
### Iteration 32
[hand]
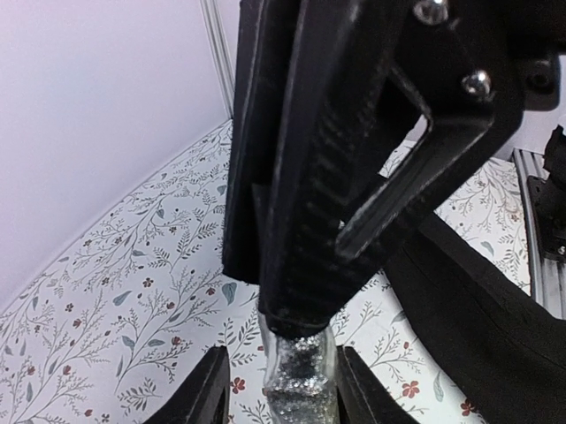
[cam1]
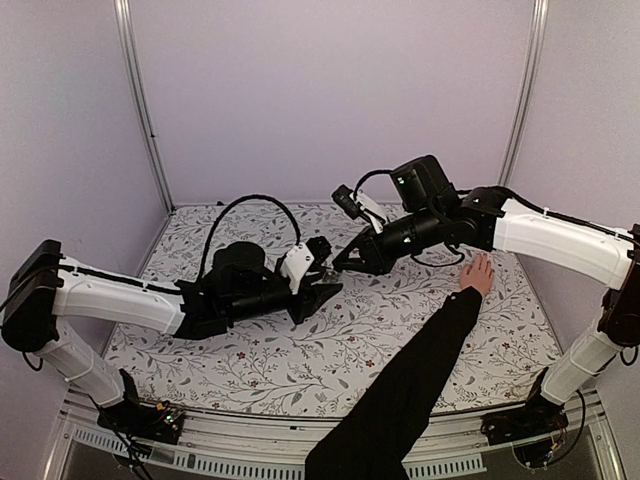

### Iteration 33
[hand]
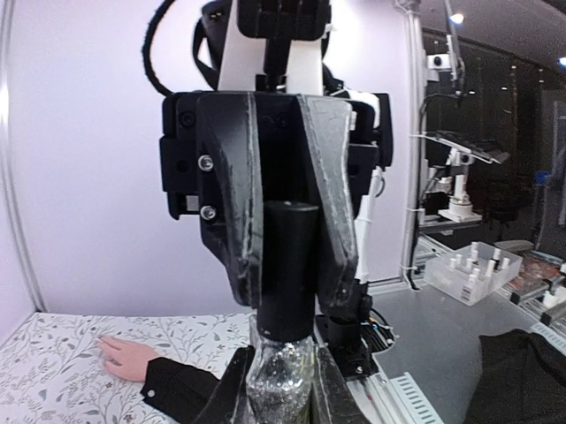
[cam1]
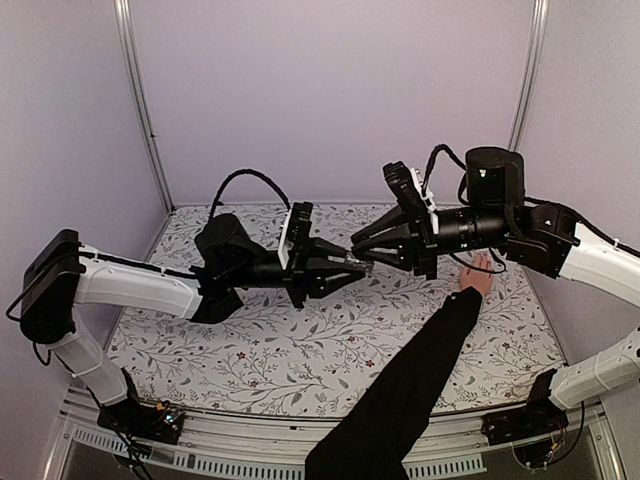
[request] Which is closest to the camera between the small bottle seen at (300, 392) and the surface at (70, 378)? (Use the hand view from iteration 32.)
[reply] the small bottle seen at (300, 392)
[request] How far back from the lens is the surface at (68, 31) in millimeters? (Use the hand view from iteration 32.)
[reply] 391 mm
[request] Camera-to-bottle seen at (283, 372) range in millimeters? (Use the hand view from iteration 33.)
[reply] 68 mm
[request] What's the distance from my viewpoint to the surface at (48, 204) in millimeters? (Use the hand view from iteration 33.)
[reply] 587 mm
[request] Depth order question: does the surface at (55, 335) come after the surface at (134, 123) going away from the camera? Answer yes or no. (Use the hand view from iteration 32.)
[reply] no
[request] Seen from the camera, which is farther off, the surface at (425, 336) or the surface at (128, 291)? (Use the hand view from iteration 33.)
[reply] the surface at (128, 291)
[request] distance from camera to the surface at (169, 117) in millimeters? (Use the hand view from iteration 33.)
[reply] 119 mm
